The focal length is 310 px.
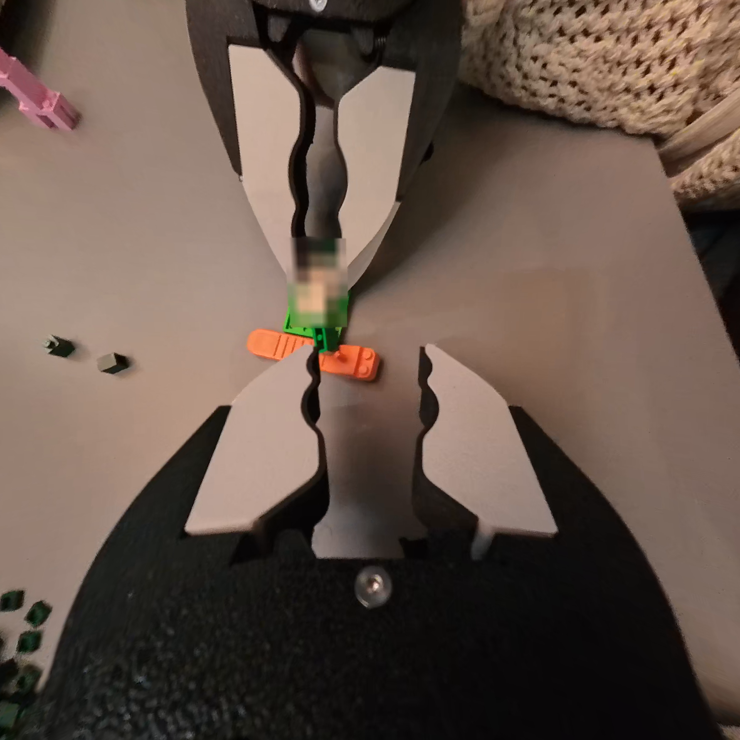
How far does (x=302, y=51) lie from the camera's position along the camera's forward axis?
12.9 cm

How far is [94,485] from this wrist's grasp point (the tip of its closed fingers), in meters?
0.161

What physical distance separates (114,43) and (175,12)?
51mm

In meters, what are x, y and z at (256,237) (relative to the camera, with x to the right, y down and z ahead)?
(-0.070, -0.081, 0.191)

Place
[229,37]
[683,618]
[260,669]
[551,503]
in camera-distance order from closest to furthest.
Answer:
[260,669]
[551,503]
[229,37]
[683,618]

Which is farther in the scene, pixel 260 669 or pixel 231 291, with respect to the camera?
pixel 231 291

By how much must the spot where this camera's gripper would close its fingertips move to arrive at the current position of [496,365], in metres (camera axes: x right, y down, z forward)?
(0.068, 0.006, 0.023)

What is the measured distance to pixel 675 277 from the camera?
172 millimetres

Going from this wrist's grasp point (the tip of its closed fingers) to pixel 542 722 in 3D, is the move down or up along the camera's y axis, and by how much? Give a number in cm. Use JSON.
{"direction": "down", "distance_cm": 5.2}

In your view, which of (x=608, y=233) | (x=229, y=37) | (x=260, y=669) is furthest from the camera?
(x=608, y=233)

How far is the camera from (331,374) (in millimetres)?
170

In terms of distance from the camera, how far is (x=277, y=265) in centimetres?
18.6

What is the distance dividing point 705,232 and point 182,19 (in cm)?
43.0

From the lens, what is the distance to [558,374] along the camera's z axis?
0.539ft

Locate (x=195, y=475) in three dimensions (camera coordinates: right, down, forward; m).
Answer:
(-0.040, 0.024, 0.071)

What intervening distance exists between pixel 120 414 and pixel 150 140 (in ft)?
0.606

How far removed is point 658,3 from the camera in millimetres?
150

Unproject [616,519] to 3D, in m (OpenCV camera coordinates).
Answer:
(0.050, 0.031, 0.063)

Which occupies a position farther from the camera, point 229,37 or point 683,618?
point 683,618

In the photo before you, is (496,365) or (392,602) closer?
(392,602)

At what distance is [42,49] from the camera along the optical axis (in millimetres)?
233

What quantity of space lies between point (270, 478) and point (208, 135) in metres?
0.245

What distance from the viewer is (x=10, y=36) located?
237 mm

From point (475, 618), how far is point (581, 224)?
0.699ft

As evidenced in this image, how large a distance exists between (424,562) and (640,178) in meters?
0.252

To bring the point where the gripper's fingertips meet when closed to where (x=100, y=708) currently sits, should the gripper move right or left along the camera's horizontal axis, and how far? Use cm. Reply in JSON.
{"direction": "left", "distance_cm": 3.3}

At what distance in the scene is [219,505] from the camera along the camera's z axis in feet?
0.214
